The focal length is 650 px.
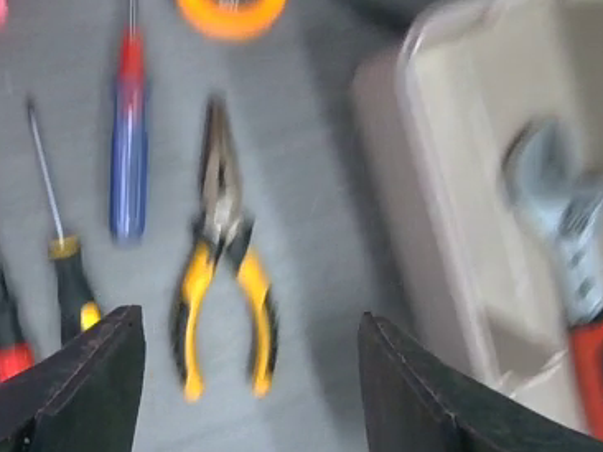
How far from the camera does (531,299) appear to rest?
414 millimetres

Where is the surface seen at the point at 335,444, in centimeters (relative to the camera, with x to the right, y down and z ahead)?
(2.1, 13.5, 39.6)

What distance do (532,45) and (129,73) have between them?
23.2 cm

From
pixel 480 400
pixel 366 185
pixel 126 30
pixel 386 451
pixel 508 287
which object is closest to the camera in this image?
pixel 480 400

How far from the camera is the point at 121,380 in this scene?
0.399 ft

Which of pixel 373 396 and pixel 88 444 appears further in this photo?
pixel 373 396

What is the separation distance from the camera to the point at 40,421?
0.079m

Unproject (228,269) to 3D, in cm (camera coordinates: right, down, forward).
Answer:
(-4.1, 2.5, 36.0)

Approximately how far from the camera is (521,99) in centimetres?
38.9

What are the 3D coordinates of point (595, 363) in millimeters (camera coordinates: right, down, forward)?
(184, 87, 412)

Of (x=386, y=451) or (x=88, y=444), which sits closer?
(x=88, y=444)

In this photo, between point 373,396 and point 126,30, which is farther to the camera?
point 126,30

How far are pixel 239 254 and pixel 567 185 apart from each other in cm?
20.1

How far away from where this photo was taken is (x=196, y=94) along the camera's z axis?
340mm

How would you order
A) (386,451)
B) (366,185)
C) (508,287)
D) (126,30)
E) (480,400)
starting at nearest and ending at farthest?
(480,400) → (386,451) → (126,30) → (366,185) → (508,287)

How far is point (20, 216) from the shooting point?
325mm

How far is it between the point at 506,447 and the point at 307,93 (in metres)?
0.300

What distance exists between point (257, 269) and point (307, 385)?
8.3 cm

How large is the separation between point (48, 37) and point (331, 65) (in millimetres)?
148

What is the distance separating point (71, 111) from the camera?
12.75 inches

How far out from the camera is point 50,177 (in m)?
0.326

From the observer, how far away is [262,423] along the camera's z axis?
380mm

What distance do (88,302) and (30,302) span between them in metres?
0.035
